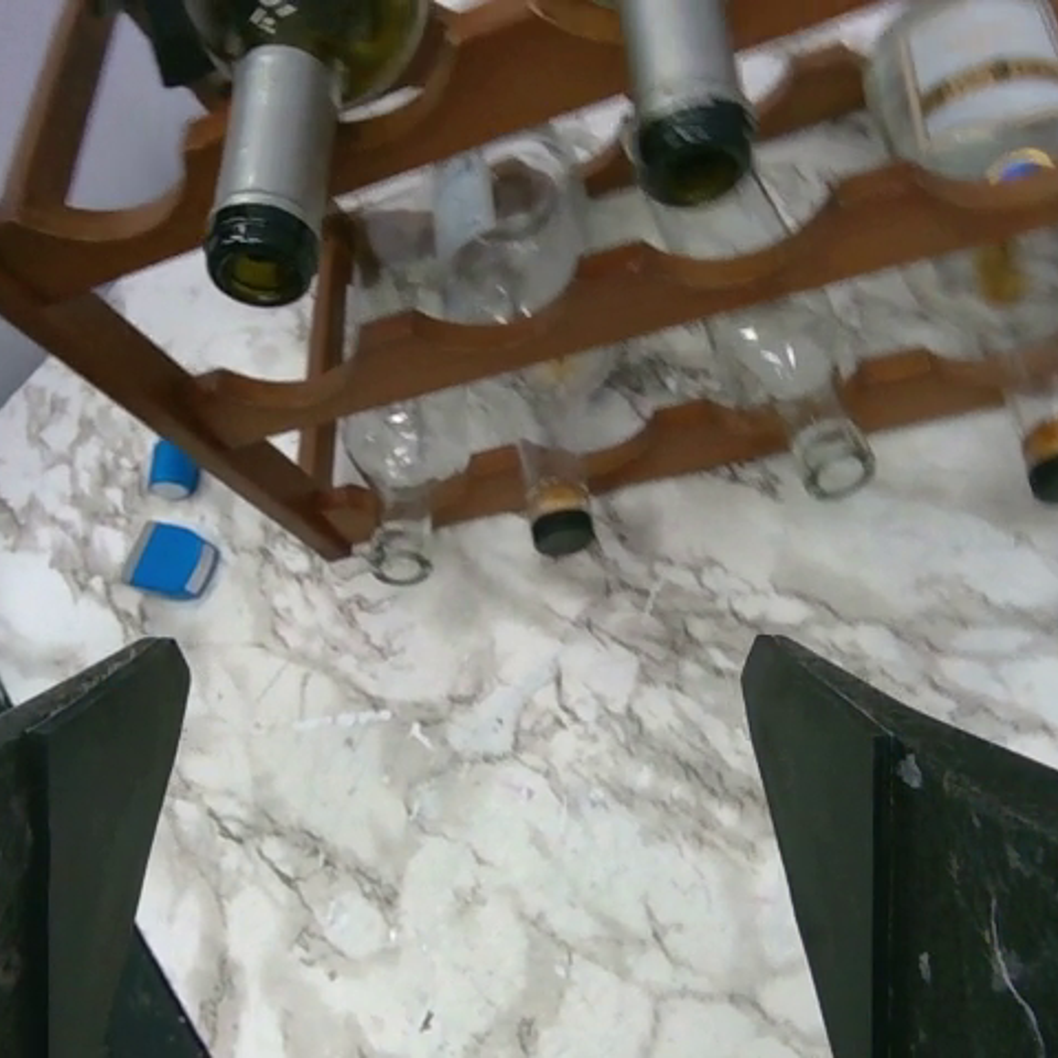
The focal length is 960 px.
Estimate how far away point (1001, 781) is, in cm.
8.6
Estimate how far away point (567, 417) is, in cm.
50.1
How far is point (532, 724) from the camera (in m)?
0.455
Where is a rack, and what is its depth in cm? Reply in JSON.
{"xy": [25, 247], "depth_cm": 33.5}
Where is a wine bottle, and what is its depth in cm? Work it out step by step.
Location: (693, 144)
Edge pixels: (633, 106), (739, 81)
Size in pixels = √((739 - 633)² + (106 - 81)²) = 109 px
Physical size ≈ 2.5 cm
Distance from the camera = focal length · physical size / size in pixels = 960 · 2.5 / 109 = 22.0 cm
